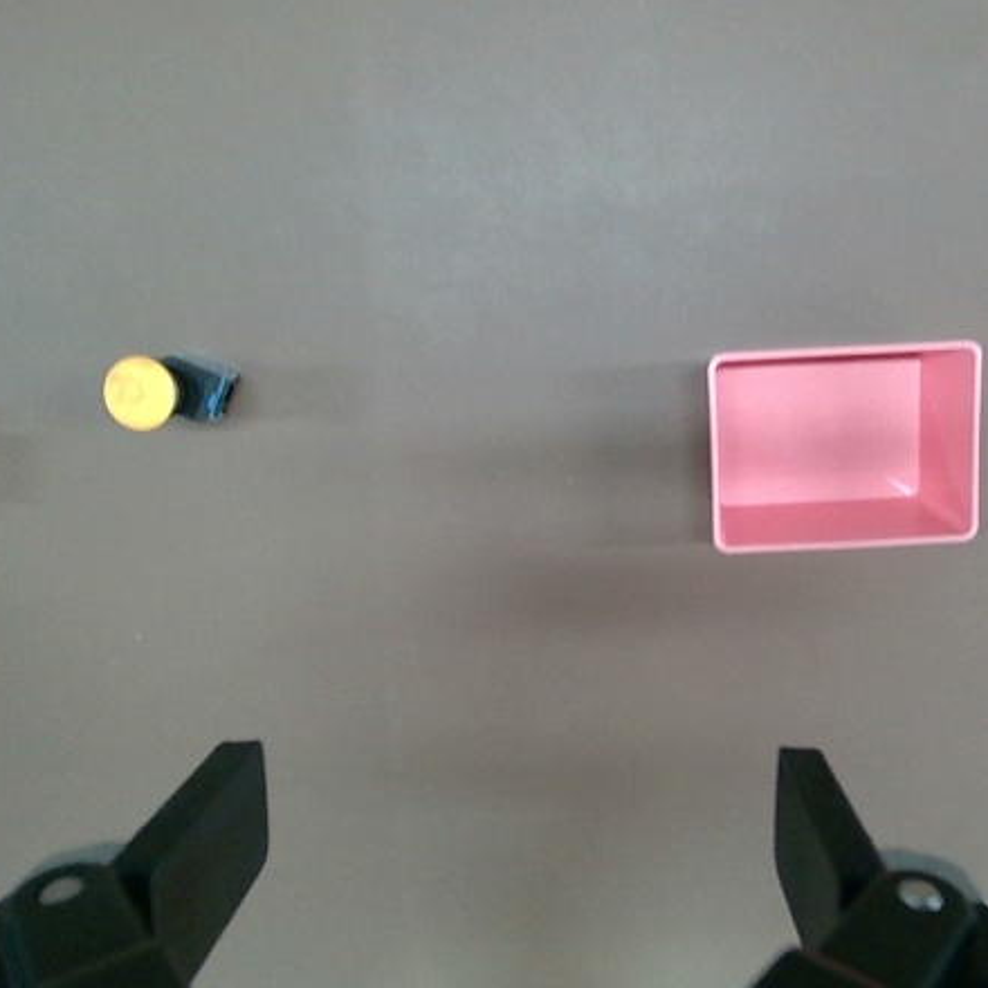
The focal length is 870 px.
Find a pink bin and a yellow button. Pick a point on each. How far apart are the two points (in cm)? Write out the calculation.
Pink bin: at (843, 450), depth ≈ 53.6 cm
Yellow button: at (144, 389), depth ≈ 46.2 cm
Gap across the image ≈ 39.5 cm
Depth gap = 53.6 - 46.2 = 7.4 cm
Total distance = √(gap across the image² + depth gap²) = √(39.5² + 7.4²) = 40.2 cm
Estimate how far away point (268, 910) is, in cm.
60.2
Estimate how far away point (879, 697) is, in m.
0.564
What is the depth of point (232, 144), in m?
0.513
